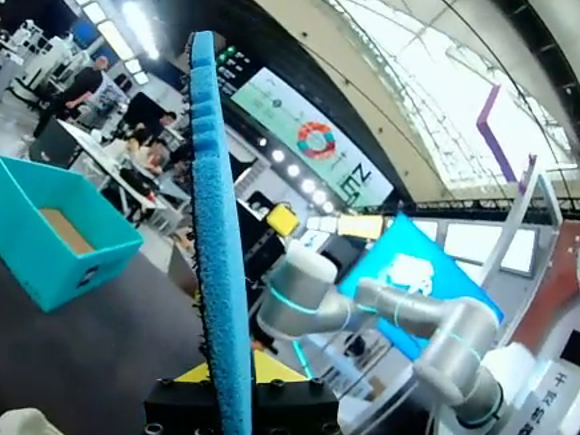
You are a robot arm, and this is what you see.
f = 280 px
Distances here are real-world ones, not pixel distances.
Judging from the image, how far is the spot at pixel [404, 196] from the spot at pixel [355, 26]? 12.8 feet
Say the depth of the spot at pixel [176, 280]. 4.0 feet
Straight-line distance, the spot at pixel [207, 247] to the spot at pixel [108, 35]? 24.8 feet
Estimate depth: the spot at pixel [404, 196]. 20.7 feet
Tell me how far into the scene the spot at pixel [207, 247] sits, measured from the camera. 0.2 feet
